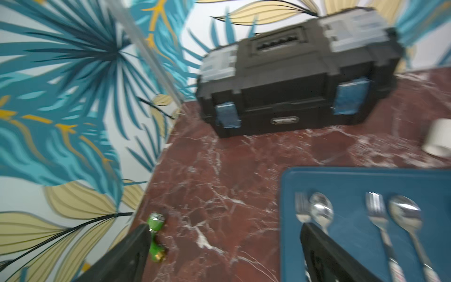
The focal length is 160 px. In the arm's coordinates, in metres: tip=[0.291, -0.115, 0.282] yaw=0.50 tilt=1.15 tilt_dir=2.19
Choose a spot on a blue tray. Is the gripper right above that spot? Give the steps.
Blue tray: pixel (343, 183)
Where the gripper would land: (261, 258)
Gap right in the image ≈ 0.185 m
Gap up in the image ≈ 0.115 m
Image right, in the arm's axes = (cos(yaw), sin(yaw)) = (cos(0.50), sin(0.50)) = (0.878, 0.479)
Image up, in the arm's axes = (-sin(yaw), cos(yaw)) = (-0.479, 0.878)
Move = gap right × image right + gap up × image up = 0.185 × (0.878, 0.479) + 0.115 × (-0.479, 0.878) = (0.107, 0.190) m
Goal = tip + move = (0.291, -0.115) + (0.107, 0.190) = (0.398, 0.075) m
Length of the move = √(0.107² + 0.190²) = 0.218 m
Lined up (within 0.02 m)? 0.218 ≥ 0.02, so no
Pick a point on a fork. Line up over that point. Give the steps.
Fork: pixel (375, 200)
Where the gripper would land: (261, 258)
Gap right in the image ≈ 0.218 m
Gap up in the image ≈ 0.077 m
Image right, in the arm's axes = (cos(yaw), sin(yaw)) = (cos(0.50), sin(0.50)) = (0.878, 0.479)
Image up, in the arm's axes = (-sin(yaw), cos(yaw)) = (-0.479, 0.878)
Move = gap right × image right + gap up × image up = 0.218 × (0.878, 0.479) + 0.077 × (-0.479, 0.878) = (0.155, 0.172) m
Goal = tip + move = (0.291, -0.115) + (0.155, 0.172) = (0.446, 0.057) m
Length of the move = √(0.155² + 0.172²) = 0.232 m
Lined up before moving (within 0.02 m)? 0.232 ≥ 0.02, so no
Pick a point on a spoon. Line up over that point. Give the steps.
Spoon: pixel (404, 210)
Where the gripper would land: (261, 258)
Gap right in the image ≈ 0.247 m
Gap up in the image ≈ 0.055 m
Image right, in the arm's axes = (cos(yaw), sin(yaw)) = (cos(0.50), sin(0.50)) = (0.878, 0.479)
Image up, in the arm's axes = (-sin(yaw), cos(yaw)) = (-0.479, 0.878)
Move = gap right × image right + gap up × image up = 0.247 × (0.878, 0.479) + 0.055 × (-0.479, 0.878) = (0.191, 0.167) m
Goal = tip + move = (0.291, -0.115) + (0.191, 0.167) = (0.482, 0.052) m
Length of the move = √(0.191² + 0.167²) = 0.254 m
Lined up before moving (within 0.02 m)? 0.254 ≥ 0.02, so no
